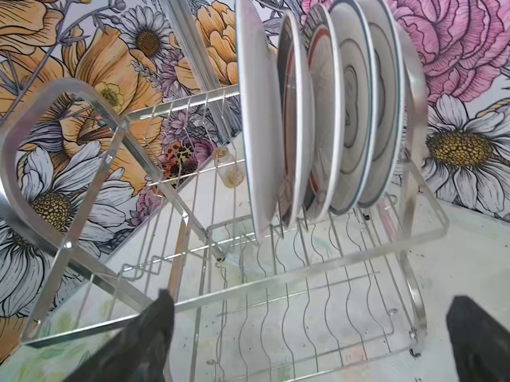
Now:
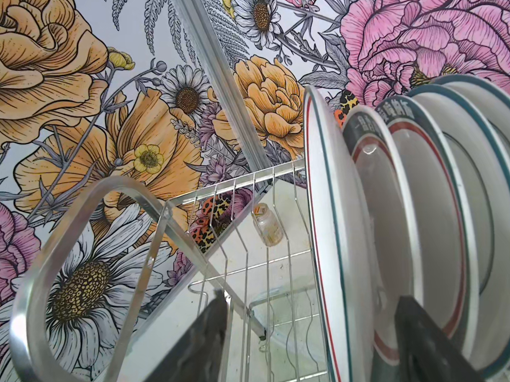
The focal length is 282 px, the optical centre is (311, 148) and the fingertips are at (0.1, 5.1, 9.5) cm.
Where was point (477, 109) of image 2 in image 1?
[362, 11]
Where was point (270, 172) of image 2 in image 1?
[221, 93]
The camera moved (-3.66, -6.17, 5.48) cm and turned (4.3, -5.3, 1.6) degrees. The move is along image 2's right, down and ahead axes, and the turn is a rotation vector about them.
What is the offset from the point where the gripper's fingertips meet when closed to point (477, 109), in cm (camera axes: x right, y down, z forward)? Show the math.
Same point in image 1: (362, 11)
Lens distortion: small
Corrected for the turn = (362, 11) rotated by (-4.3, 5.3, -1.6) degrees = (384, 32)
Disparity in x = 384 - 477 = -93 px
Pixels from centre = 384 - 311 = 73 px
Depth = (focal length · move right - pixels from centre · move ahead) / disparity = (282 · (-3.66) - 73 · 5.48) / (-93) = (-1032.12 - 400.04) / (-93) = -1432.16 / (-93) = 15.4 cm
Right of the camera = (x - centre x) · depth / focal length = (477 - 311) · 15.4 / 282 = 9.1 cm
Down from the camera = (y - centre y) · depth / focal length = (109 - 148) · 15.4 / 282 = -2.1 cm
Offset = (right, down, depth) - fingertips = (9.1, -2.1, 15.4) - (0.1, 5.1, 9.5) = (9.0, -7.2, 5.9) cm
Between the fingers? no
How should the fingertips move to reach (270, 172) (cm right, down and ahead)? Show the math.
Same point in image 1: (221, 93)
Lens distortion: small, but non-square pixels can throw off triangulation
Estimated depth ≈ 32.5 cm
Right of the camera ≈ -4.8 cm
Down from the camera ≈ 2.6 cm
Offset = (right, down, depth) - fingertips = (-4.8, 2.6, 32.5) - (0.1, 5.1, 9.5) = (-4.9, -2.5, 23.0) cm
Between the fingers? no
